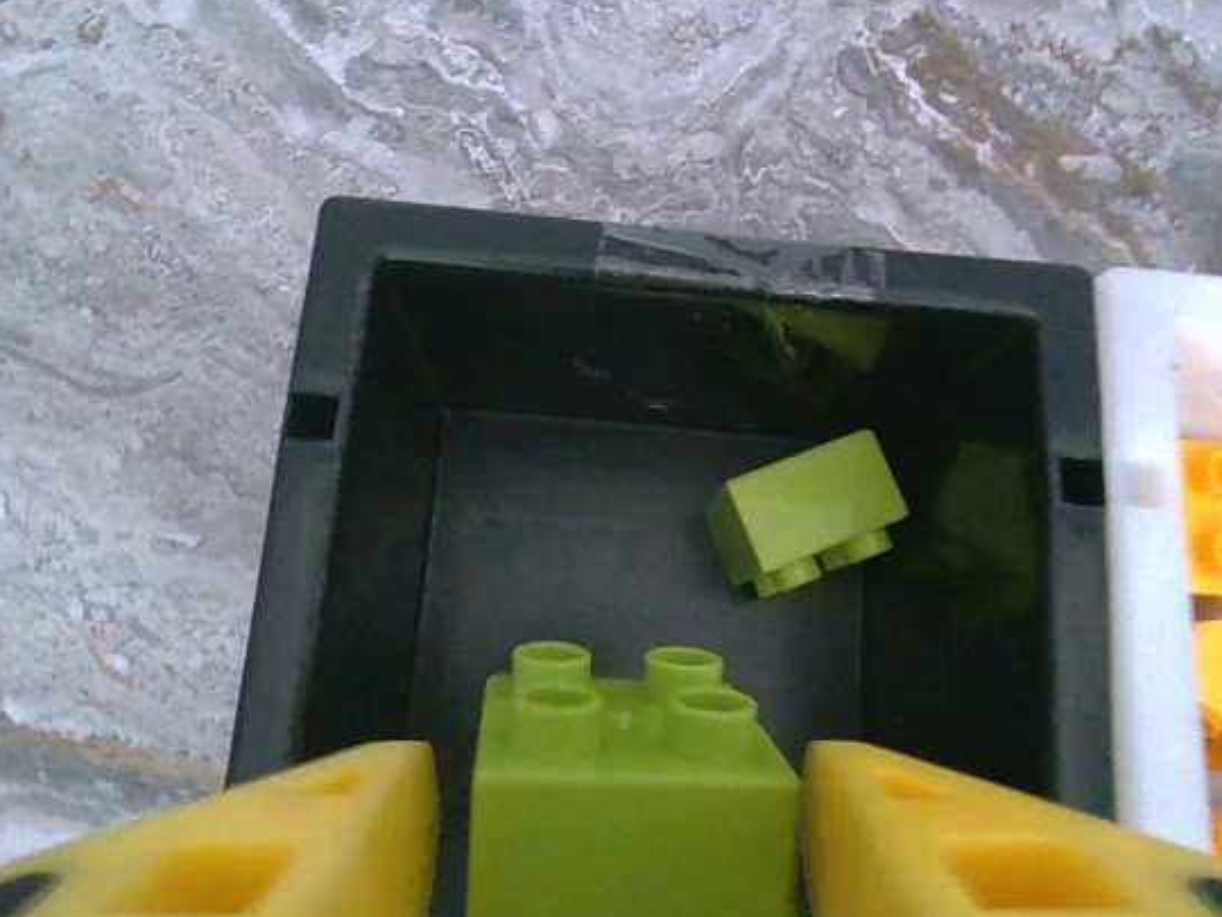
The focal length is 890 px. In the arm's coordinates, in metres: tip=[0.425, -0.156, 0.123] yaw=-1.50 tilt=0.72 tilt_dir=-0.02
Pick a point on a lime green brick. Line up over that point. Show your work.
Lime green brick: pixel (630, 818)
Spot straight below the gripper: (618, 792)
Gap right in the picture ≈ 0.001 m
Gap up in the picture ≈ -0.001 m
Picture right, in the arm's axes = (cos(yaw), sin(yaw)) = (cos(-1.50), sin(-1.50)) = (0.071, -0.997)
Picture up, in the arm's axes = (-sin(yaw), cos(yaw)) = (0.997, 0.071)
Move = gap right × picture right + gap up × picture up = 0.001 × (0.071, -0.997) + (-0.001) × (0.997, 0.071) = (-0.001, -0.001) m
Goal = tip + move = (0.425, -0.156) + (-0.001, -0.001) = (0.424, -0.157) m
Length of the move = √((-0.001)² + (-0.001)²) = 0.001 m
Already lined up (within 0.02 m)? 0.001 < 0.02, so yes
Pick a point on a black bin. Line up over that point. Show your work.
Black bin: pixel (338, 571)
Spot straight below the gripper: (618, 792)
Gap right in the picture ≈ -0.037 m
Gap up in the picture ≈ 0.028 m
Picture right, in the arm's axes = (cos(yaw), sin(yaw)) = (cos(-1.50), sin(-1.50)) = (0.071, -0.997)
Picture up, in the arm's axes = (-sin(yaw), cos(yaw)) = (0.997, 0.071)
Move = gap right × picture right + gap up × picture up = -0.037 × (0.071, -0.997) + 0.028 × (0.997, 0.071) = (0.025, 0.039) m
Goal = tip + move = (0.425, -0.156) + (0.025, 0.039) = (0.450, -0.117) m
Length of the move = √(0.025² + 0.039²) = 0.046 m
Already lined up (within 0.02 m)? 0.046 ≥ 0.02, so no
